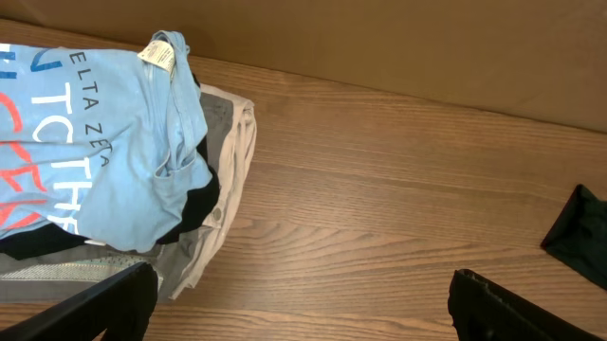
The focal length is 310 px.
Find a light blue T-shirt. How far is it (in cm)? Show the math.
Position in the image: (104, 124)
Edges: (105, 49), (105, 242)
Apparent span = 242 - 49 = 193 px
True span ≈ 18.9 cm
Depth = focal length × true span / apparent span = 310 × 18.9 / 193 = 30.4 cm
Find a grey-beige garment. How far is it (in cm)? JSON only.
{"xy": [81, 265], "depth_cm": 35.8}
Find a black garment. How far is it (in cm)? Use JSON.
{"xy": [574, 242], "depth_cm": 53.5}
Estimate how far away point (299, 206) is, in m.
0.47
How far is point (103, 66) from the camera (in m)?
0.29
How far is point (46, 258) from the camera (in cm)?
34.8
